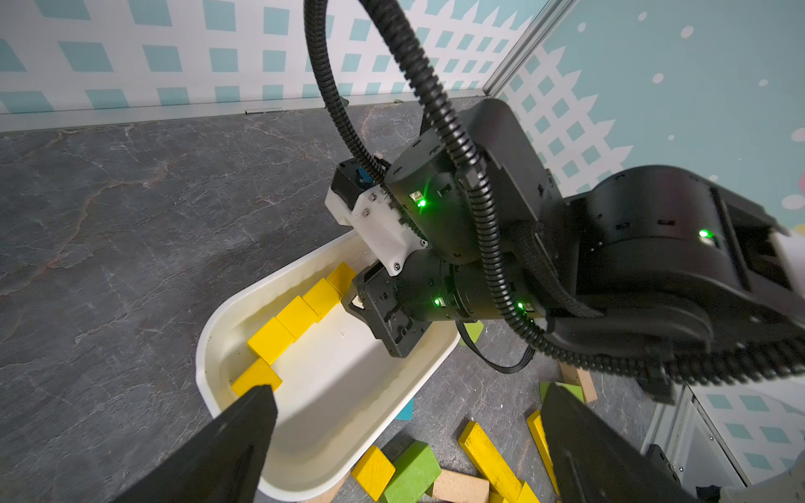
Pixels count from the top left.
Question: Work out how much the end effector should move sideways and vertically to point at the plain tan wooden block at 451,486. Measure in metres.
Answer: right 0.05; down 0.27

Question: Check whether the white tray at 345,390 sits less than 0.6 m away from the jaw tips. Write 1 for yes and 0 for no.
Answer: 1

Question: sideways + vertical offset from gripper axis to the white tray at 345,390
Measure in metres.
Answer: left 0.06; down 0.18

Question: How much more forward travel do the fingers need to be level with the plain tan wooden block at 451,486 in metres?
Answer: 0.10

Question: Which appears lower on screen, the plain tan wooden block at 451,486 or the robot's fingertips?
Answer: the plain tan wooden block at 451,486

